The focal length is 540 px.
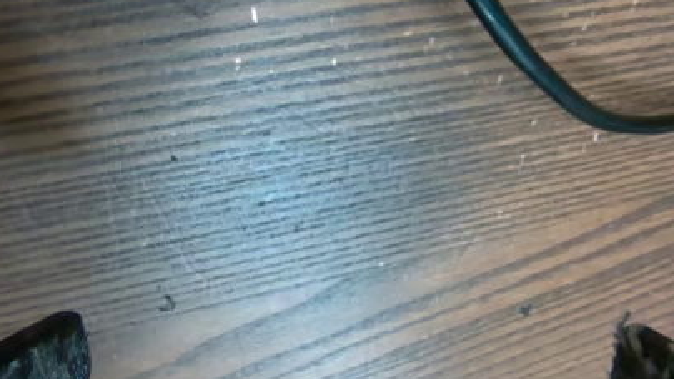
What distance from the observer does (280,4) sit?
0.106m

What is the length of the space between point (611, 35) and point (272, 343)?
0.126 meters

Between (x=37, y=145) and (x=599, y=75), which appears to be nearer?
(x=37, y=145)

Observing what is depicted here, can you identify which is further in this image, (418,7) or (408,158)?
(408,158)

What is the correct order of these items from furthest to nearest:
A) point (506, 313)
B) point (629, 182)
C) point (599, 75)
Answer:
1. point (506, 313)
2. point (629, 182)
3. point (599, 75)

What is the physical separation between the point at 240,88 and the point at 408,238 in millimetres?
66

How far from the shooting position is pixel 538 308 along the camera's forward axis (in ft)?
0.615

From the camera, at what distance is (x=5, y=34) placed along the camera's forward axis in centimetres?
9.8

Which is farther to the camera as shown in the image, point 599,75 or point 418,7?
point 599,75

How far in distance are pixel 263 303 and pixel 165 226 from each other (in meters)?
0.038

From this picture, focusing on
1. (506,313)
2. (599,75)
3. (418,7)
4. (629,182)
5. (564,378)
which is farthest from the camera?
(564,378)

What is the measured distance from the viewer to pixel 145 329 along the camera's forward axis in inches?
5.91

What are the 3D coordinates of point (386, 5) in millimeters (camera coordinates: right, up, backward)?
(10, 38, -110)

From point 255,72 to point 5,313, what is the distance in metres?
0.087

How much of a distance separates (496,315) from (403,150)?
0.081m

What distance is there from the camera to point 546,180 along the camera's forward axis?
15.1 centimetres

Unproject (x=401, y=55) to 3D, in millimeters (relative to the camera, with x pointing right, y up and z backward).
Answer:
(14, 30, -118)

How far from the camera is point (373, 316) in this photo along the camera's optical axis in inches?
6.66

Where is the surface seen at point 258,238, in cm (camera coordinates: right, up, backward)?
(-2.0, -1.2, -14.0)

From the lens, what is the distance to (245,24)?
0.106 meters

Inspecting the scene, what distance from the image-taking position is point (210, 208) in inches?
5.17

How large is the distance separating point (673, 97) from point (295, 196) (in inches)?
4.21

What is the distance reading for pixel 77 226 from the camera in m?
0.126
